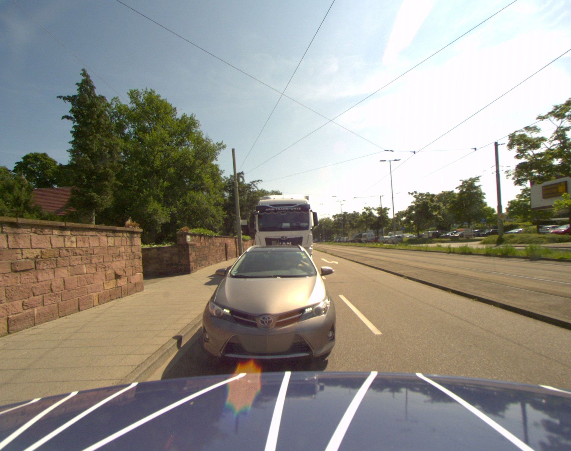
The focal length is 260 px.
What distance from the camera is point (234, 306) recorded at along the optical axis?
314 cm

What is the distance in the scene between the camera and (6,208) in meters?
18.8

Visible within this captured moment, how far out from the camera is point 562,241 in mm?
20630

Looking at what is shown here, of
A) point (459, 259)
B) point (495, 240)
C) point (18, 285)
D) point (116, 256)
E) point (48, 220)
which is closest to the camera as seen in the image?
point (18, 285)

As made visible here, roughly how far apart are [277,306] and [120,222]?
39.1m

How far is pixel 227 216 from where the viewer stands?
31.9 metres

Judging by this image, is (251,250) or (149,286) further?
(251,250)

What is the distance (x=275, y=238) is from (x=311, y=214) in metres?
1.90

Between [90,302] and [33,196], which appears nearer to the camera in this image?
[90,302]

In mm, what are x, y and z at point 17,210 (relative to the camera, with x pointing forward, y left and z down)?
(19457, 20063, -1047)

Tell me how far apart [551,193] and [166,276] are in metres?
38.0

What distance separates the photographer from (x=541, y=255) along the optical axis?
11.5 meters

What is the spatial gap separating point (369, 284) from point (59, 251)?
348 inches

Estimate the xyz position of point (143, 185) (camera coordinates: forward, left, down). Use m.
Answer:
(29.57, 16.09, -4.48)

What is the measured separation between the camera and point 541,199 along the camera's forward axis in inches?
1127

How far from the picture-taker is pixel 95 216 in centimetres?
1436

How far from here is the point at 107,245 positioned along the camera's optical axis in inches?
263

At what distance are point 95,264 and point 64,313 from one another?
133 centimetres

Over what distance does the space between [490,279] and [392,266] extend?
5402 mm

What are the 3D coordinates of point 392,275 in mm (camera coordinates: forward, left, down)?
(10630, -4556, 2162)

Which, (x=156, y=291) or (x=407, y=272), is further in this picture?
(x=407, y=272)

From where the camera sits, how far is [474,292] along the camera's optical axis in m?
6.81

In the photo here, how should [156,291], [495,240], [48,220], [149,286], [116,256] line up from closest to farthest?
[116,256], [156,291], [149,286], [48,220], [495,240]
